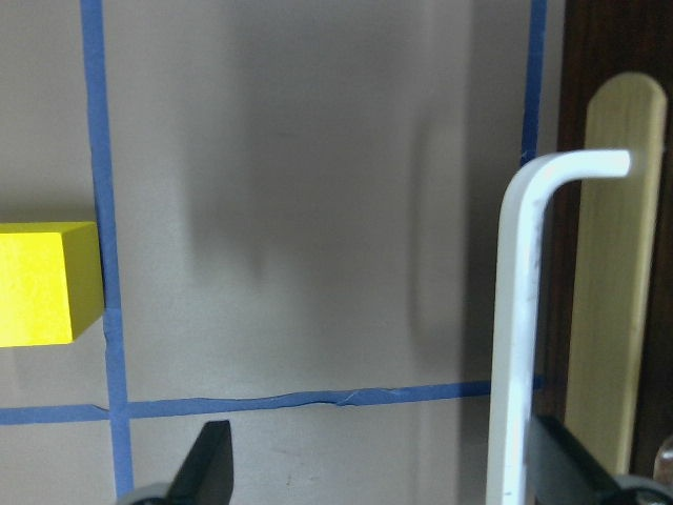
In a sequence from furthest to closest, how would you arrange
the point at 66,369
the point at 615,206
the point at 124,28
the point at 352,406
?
the point at 352,406
the point at 66,369
the point at 124,28
the point at 615,206

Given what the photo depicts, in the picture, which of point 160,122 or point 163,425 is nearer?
point 160,122

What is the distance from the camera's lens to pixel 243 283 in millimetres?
279

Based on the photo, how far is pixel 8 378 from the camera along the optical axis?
0.27 m

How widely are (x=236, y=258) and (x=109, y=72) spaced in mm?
116

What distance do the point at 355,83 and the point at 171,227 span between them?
0.424 ft

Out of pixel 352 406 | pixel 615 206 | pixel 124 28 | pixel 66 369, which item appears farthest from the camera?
pixel 352 406

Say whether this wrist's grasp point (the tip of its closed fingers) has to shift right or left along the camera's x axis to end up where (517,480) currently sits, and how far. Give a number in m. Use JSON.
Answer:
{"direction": "right", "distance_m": 0.041}

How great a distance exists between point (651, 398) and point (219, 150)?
223 mm

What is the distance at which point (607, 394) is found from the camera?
0.567 ft

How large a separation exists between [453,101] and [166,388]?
23.5 centimetres

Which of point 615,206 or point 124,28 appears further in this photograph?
point 124,28

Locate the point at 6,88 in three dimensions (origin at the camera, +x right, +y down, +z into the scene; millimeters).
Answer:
(-167, -83, 244)

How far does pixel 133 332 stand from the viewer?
0.898ft

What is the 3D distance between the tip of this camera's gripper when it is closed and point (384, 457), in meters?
0.17

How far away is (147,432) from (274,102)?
203 mm

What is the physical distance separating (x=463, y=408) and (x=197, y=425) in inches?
6.55

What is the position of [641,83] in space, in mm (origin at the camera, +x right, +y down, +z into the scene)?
(97, -55, 155)

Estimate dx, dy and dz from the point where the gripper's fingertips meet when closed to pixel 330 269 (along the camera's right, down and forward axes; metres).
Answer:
(-0.018, -0.048, 0.126)

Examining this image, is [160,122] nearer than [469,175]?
Yes

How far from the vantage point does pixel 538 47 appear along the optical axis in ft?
0.94

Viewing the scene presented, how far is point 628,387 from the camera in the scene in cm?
16.2

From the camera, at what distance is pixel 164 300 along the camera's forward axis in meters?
0.27

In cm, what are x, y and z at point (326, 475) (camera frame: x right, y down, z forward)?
(-0.8, 13.9, 30.7)

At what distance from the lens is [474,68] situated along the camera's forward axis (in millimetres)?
281

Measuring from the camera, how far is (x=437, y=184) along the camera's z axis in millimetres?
289

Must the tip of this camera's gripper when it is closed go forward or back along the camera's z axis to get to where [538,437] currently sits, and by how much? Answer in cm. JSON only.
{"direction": "back", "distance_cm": 2.2}
